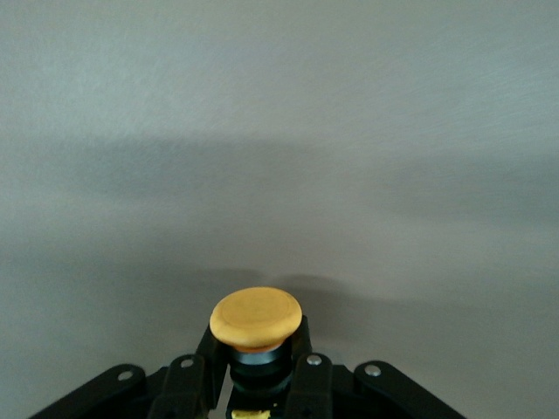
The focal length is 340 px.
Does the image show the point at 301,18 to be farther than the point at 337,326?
No

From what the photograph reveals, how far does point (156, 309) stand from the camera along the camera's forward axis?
7.71 inches

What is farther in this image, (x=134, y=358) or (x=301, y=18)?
(x=134, y=358)

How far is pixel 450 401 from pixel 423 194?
0.373 feet

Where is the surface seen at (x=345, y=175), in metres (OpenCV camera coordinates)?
(0.031, -0.017, 0.165)

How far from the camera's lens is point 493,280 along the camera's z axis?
0.542 feet

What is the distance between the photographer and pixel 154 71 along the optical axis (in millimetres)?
161

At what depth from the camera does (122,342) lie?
20.7 cm

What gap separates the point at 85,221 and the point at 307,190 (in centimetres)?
12.6

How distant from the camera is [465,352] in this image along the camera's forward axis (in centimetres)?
17.5

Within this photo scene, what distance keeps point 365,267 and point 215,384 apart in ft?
0.296

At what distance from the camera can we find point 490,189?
0.157m

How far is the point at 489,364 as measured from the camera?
0.572 ft

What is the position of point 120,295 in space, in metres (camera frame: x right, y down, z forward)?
(-0.095, 0.050, 0.200)

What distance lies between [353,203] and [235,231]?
0.207 ft

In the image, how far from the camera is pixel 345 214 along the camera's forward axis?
169 millimetres

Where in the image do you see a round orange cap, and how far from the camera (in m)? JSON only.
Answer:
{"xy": [255, 317], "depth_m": 0.138}
